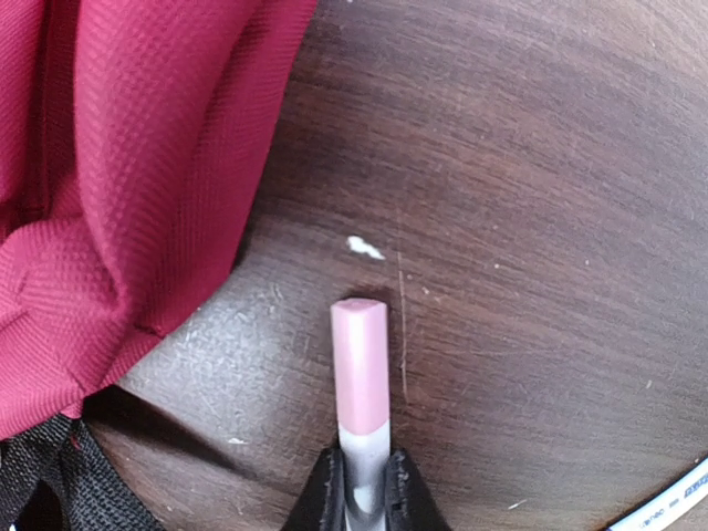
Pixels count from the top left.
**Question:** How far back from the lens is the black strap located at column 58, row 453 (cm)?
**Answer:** The range from the camera to the black strap located at column 58, row 453 is 6.9 cm.

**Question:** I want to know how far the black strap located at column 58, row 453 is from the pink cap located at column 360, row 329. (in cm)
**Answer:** The distance of the black strap located at column 58, row 453 from the pink cap located at column 360, row 329 is about 9.0 cm.

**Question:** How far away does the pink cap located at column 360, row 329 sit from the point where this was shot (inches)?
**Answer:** From the viewpoint of this photo, the pink cap located at column 360, row 329 is 3.1 in away.

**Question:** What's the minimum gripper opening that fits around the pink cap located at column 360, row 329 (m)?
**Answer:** The estimated width of the pink cap located at column 360, row 329 is 0.012 m.

